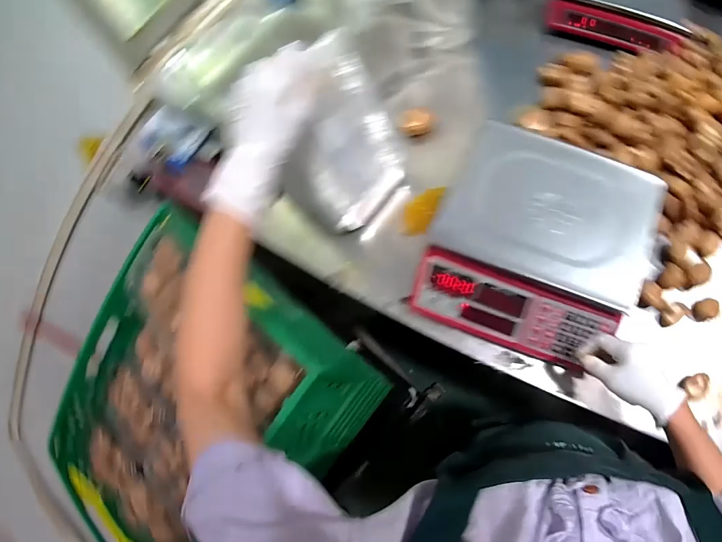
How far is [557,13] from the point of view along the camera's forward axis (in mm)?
687

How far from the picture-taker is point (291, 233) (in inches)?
30.44

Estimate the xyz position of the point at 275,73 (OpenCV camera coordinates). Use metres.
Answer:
(-0.097, -0.191, 0.380)

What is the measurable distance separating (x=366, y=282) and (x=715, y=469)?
57.1 cm

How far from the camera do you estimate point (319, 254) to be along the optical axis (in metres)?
0.735

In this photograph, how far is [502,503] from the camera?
10.17 inches

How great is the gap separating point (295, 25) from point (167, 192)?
598 millimetres

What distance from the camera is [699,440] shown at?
305mm

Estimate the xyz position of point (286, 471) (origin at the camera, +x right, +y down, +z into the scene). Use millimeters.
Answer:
(-68, 156, 301)

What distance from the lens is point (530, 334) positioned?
540 mm

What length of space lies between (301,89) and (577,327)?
0.456 metres

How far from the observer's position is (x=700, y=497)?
0.210 metres

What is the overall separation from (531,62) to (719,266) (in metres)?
0.587

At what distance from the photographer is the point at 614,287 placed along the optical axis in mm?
476

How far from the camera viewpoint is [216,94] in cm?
41.2

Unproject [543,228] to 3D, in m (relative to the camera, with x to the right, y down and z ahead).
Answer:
(0.242, -0.055, 0.513)
